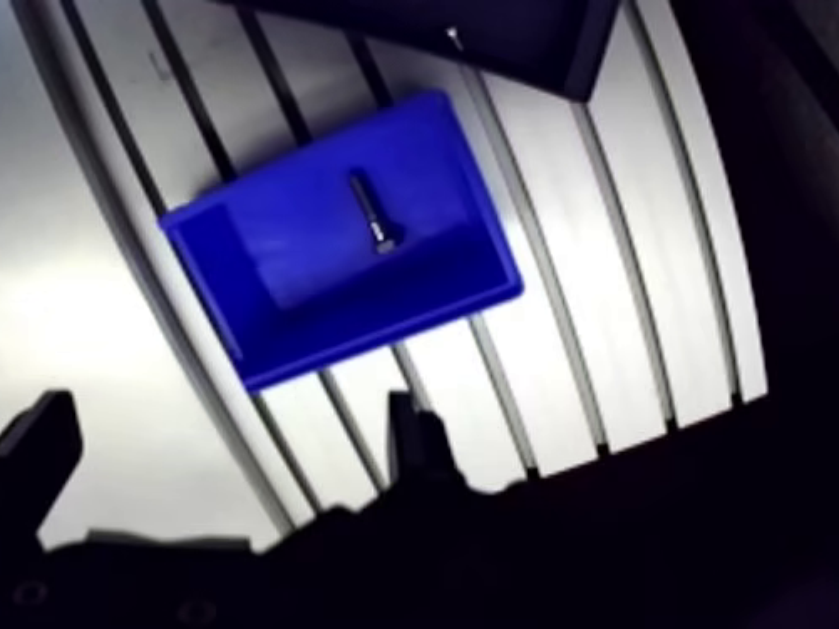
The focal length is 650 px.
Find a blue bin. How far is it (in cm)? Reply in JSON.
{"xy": [312, 300], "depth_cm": 38.4}
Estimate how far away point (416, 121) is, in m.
0.336
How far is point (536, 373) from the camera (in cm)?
38.1
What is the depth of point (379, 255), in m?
0.367
